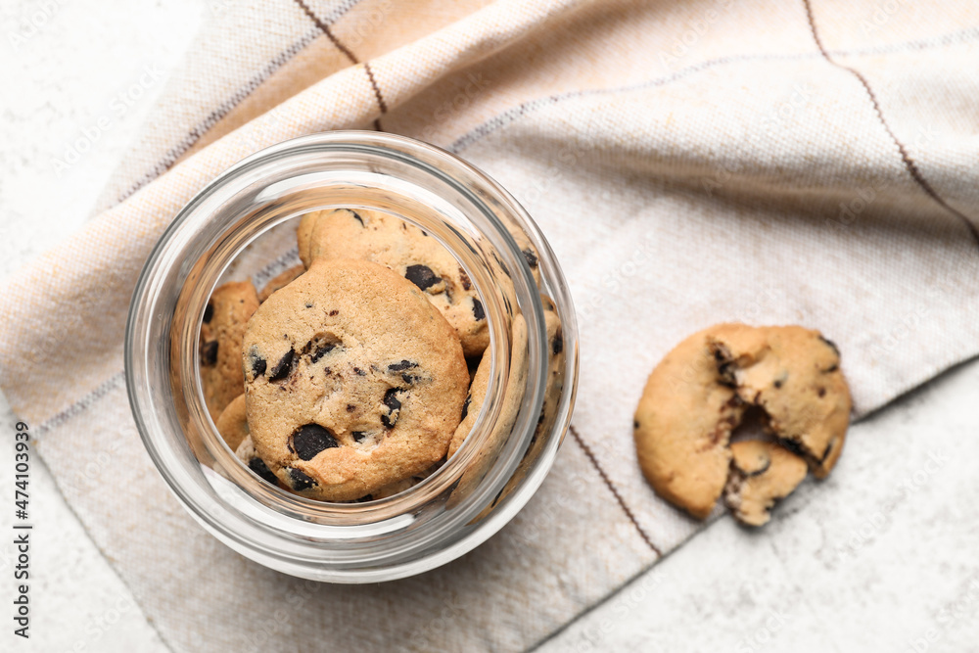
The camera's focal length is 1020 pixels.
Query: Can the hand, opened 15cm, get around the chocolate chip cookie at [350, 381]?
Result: Yes
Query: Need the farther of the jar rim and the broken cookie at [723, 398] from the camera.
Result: broken cookie
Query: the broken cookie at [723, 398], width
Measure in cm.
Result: 5.8
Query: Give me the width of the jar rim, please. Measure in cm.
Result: 11.3
